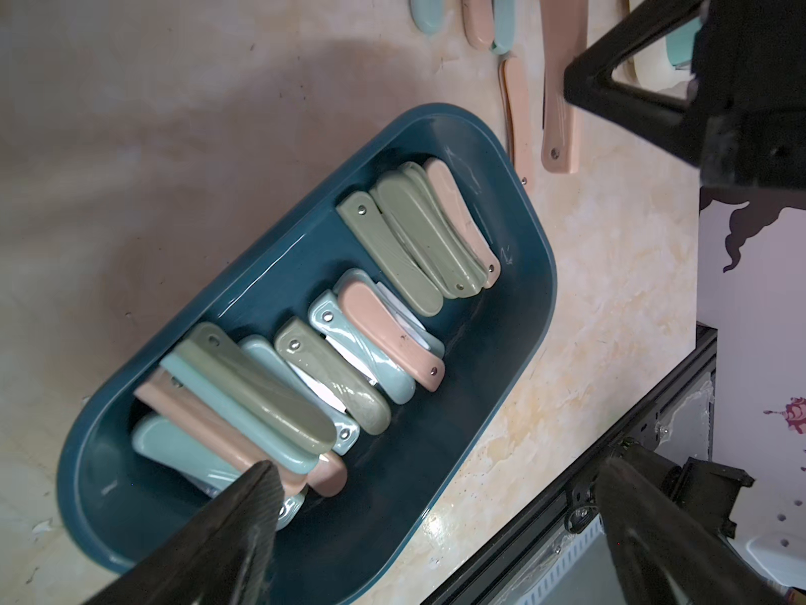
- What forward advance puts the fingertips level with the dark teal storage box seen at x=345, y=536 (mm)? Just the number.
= 59
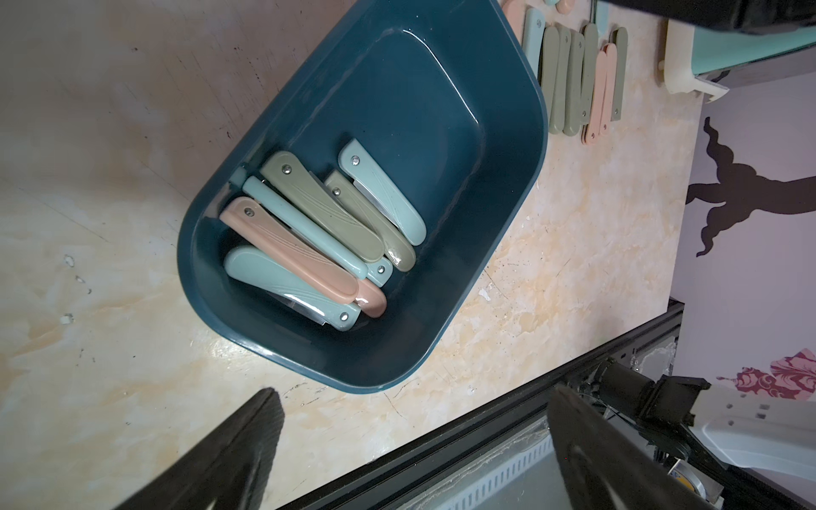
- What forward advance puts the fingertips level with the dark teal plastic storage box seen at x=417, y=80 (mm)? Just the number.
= 198
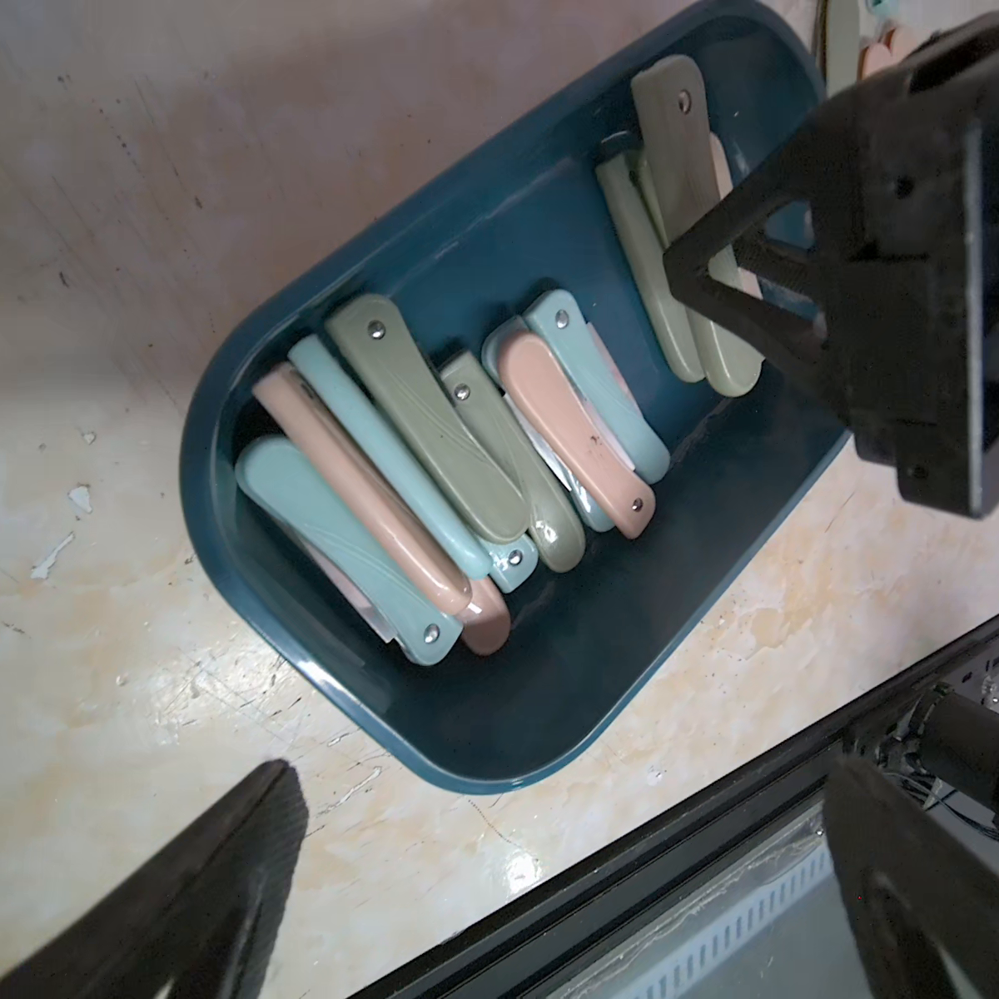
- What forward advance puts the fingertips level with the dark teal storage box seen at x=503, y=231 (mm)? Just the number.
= 166
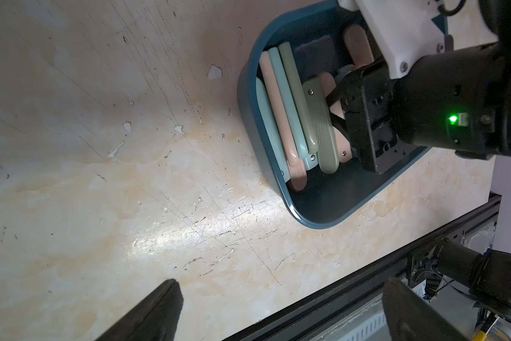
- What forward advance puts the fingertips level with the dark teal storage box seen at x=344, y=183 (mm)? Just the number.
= 144
